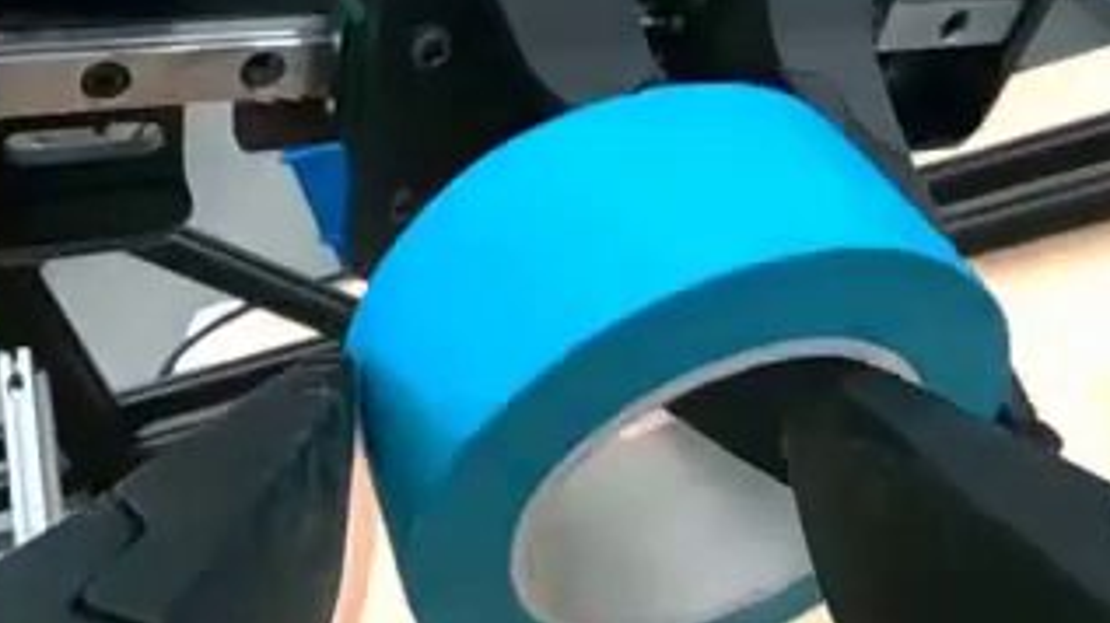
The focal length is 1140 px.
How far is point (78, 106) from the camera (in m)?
0.143
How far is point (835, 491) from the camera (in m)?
0.093
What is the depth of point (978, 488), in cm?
7.4
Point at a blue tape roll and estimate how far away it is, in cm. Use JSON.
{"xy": [674, 243], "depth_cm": 9.1}
